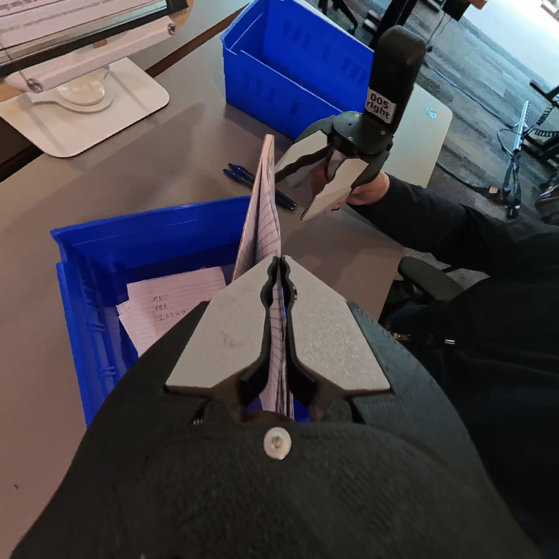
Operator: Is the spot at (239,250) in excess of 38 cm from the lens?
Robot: nope
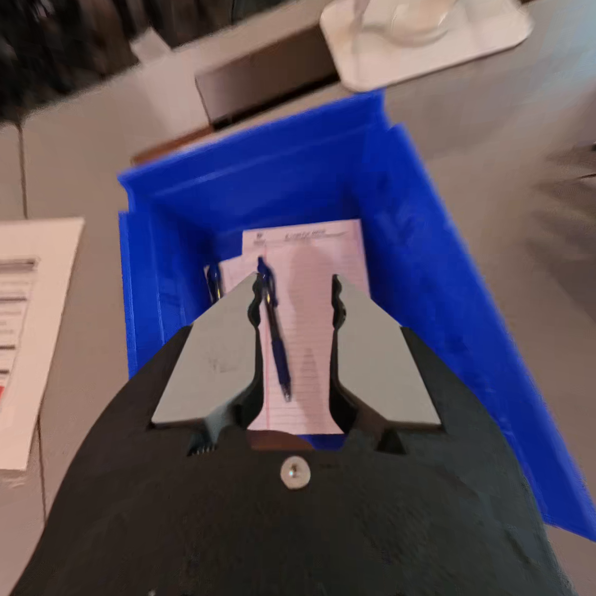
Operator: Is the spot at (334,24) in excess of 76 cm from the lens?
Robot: nope
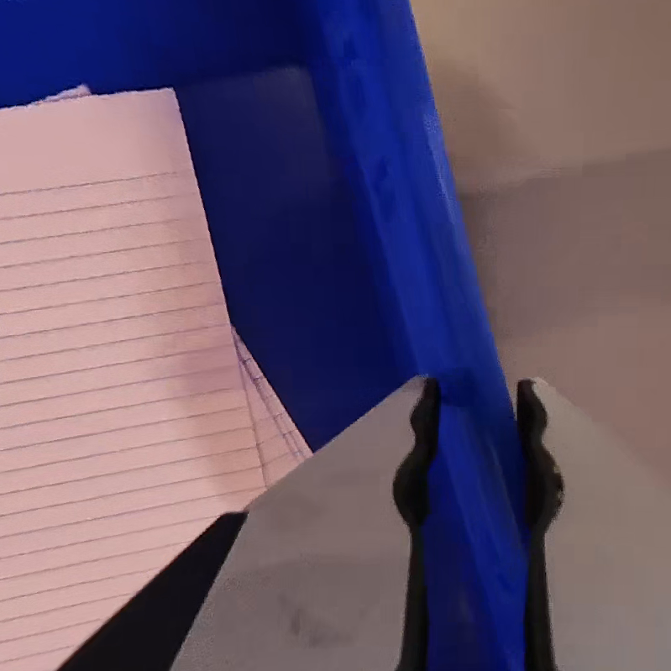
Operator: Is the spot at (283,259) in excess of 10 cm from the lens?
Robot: yep
